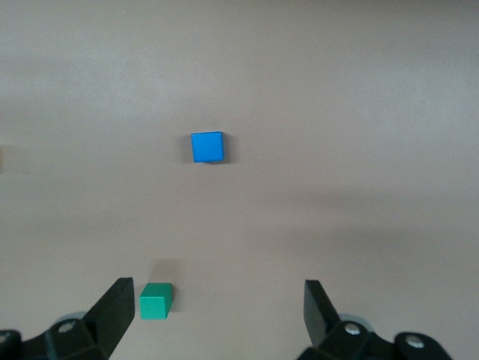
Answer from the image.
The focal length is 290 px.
Calling sorted(objects, key=lambda o: o.y) on pixel coordinates with y pointing down, which is first, the blue block at <206, 144> or the green cube at <157, 295>?

the blue block

Tearing strips off a print of this image starting at its bottom, which of the green cube at <157, 295> or the blue block at <206, 144> is torn away first?

the green cube

